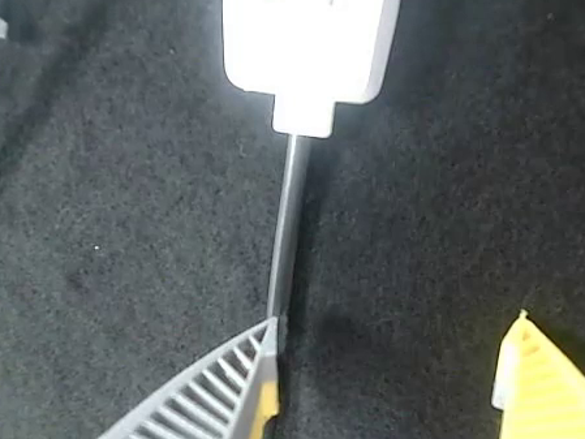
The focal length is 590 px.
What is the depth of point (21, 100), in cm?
14.4
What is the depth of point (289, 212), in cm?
12.7
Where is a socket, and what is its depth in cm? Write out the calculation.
Pixel: (315, 7)
Edge pixels: (223, 39), (391, 39)
Size in pixels = 391 - 223 = 168 px
Physical size: about 3.1 cm
Distance = focal length * physical size / size in pixels = 590 * 3.1 / 168 = 10.9 cm
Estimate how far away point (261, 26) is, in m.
0.108
